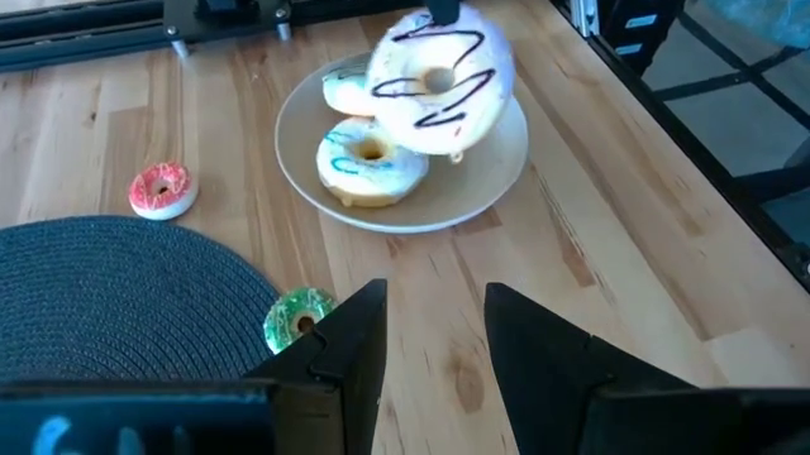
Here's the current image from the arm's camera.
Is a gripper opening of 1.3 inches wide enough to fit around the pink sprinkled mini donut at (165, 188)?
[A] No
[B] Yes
[A]
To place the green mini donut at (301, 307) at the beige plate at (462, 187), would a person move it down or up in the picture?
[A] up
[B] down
[A]
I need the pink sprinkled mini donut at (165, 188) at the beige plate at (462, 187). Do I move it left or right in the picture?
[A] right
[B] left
[A]
